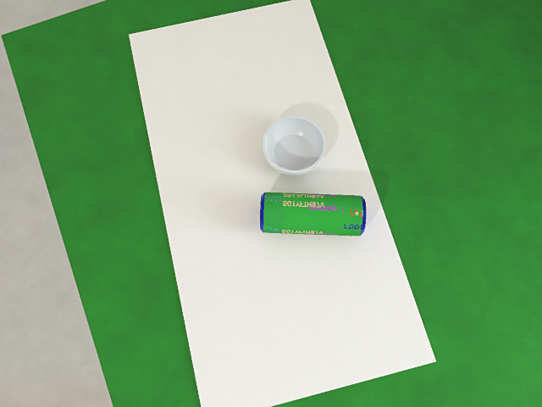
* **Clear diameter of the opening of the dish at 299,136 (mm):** 80
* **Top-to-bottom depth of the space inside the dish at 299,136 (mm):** 25
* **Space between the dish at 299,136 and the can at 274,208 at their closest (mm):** 30
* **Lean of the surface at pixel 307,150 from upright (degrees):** 90
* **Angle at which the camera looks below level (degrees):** 69
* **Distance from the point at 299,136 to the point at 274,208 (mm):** 140
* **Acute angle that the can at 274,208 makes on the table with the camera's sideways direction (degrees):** 2
